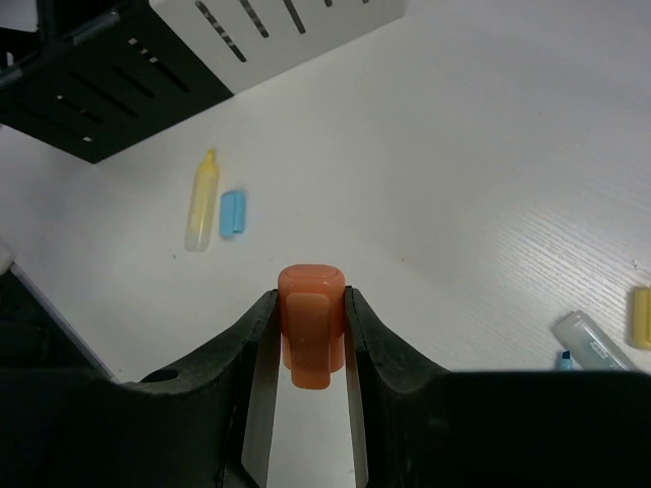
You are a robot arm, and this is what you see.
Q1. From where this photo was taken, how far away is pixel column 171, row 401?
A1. ~4.4 cm.

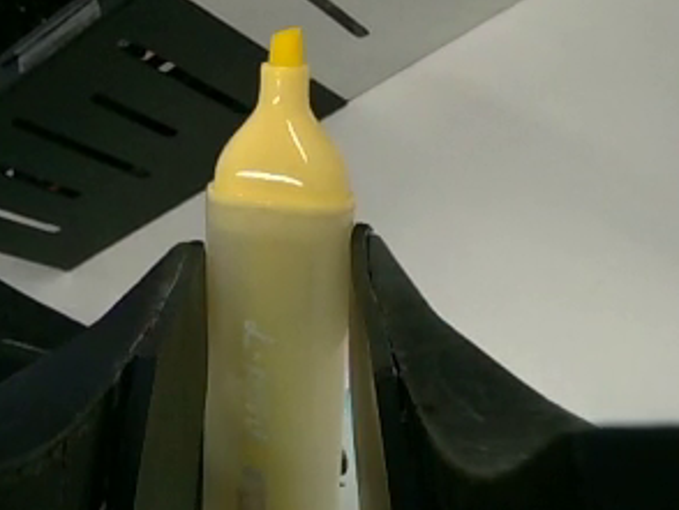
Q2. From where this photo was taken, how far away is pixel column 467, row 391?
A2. ~8.8 cm.

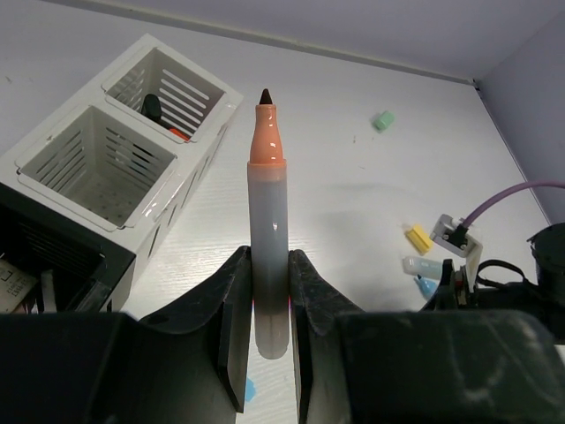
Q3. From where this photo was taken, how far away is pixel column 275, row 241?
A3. ~12.3 cm.

